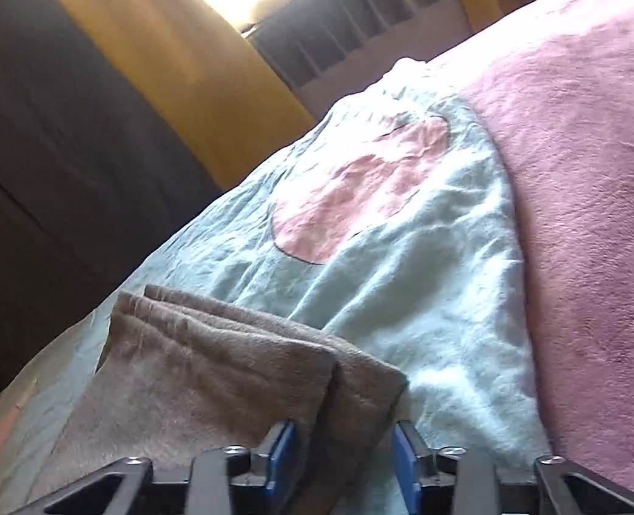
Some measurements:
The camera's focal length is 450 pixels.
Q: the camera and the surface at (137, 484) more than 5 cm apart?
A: yes
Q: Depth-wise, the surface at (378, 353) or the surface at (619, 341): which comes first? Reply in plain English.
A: The surface at (619, 341) is nearer the lens.
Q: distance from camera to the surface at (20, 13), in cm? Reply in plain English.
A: That's 79.5 cm.
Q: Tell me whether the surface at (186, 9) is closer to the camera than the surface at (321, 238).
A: no
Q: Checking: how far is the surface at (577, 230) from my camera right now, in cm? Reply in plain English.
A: It's about 14.2 cm away.
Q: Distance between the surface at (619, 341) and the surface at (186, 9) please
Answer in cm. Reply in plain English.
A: Looks like 109.2 cm.
